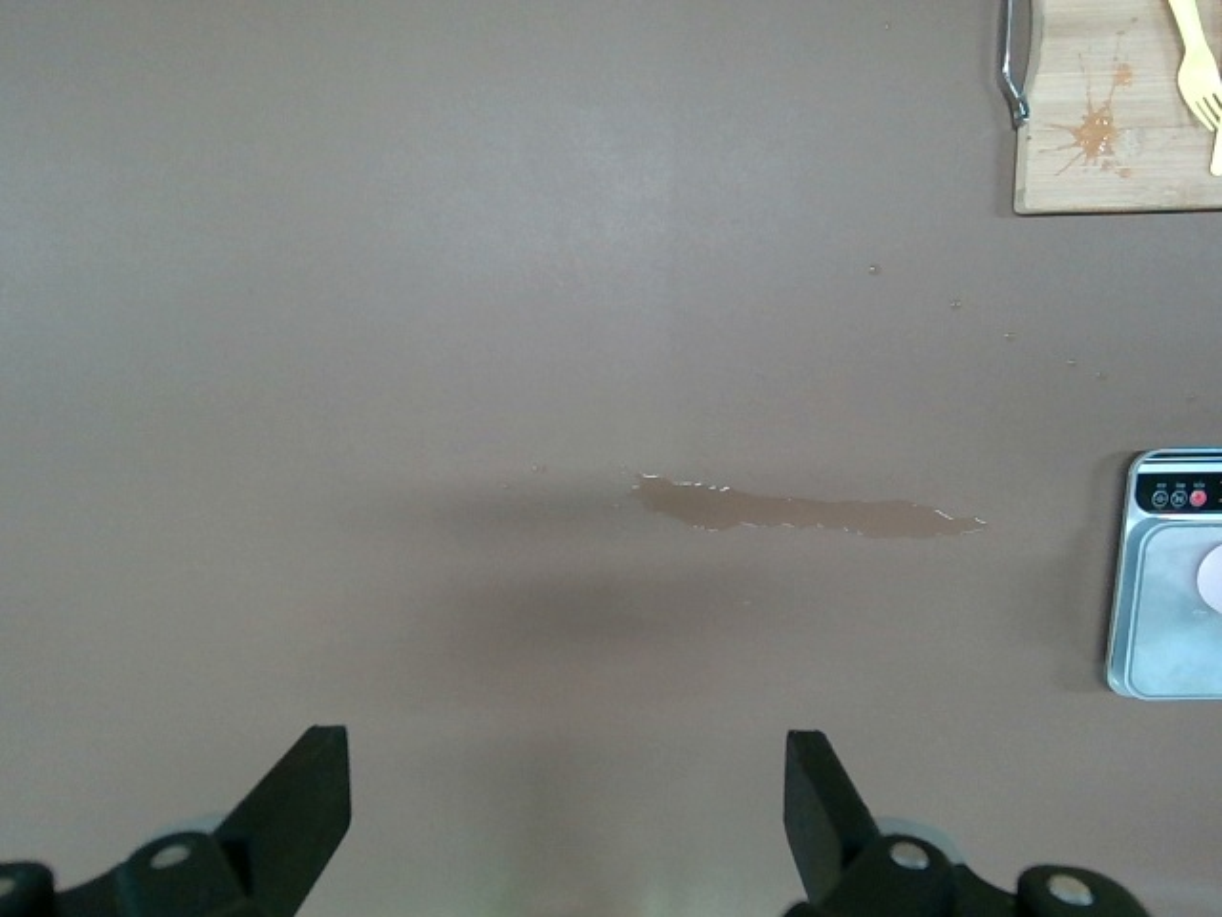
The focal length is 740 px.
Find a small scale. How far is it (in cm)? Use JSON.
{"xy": [1165, 644], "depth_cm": 57.0}
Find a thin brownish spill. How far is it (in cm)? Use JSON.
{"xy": [711, 507], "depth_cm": 58.6}
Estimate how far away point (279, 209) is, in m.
0.54
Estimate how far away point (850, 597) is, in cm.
59.9
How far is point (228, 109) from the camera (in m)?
0.53
